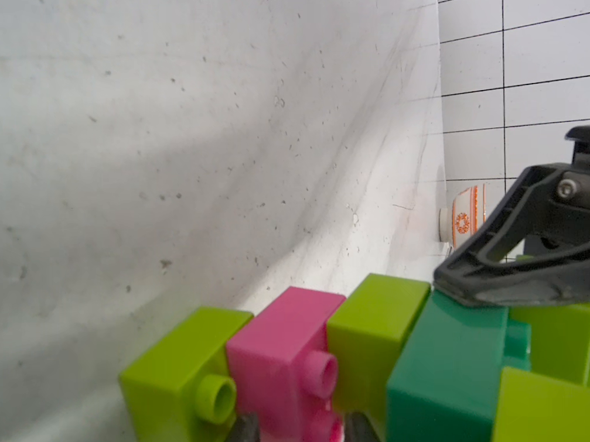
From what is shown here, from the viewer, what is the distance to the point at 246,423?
8.9 cm

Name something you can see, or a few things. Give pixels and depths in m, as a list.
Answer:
- inner lime brick (371, 328): 0.099 m
- end lime brick (178, 403): 0.083 m
- pink brick (281, 360): 0.089 m

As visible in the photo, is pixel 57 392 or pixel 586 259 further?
pixel 586 259

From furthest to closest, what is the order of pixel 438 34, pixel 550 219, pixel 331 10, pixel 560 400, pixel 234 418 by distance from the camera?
pixel 438 34 → pixel 331 10 → pixel 550 219 → pixel 234 418 → pixel 560 400

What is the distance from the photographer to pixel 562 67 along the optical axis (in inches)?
23.32

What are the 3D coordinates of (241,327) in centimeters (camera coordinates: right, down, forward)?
(-1.4, 2.6, 10.4)

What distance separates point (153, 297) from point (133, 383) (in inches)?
0.77

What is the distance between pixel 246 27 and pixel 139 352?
0.103 meters

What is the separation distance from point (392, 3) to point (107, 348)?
350 millimetres

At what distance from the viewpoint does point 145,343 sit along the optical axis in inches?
3.85

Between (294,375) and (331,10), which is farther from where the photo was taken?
(331,10)

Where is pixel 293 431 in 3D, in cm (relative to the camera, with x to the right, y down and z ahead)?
(-0.1, 4.5, 9.3)

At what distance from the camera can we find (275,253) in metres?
0.157

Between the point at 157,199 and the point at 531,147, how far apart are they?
0.682 meters

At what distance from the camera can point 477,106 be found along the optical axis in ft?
2.148

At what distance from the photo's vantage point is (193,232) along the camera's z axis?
0.367 ft

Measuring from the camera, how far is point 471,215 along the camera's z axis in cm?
56.9

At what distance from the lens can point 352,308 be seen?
109 millimetres
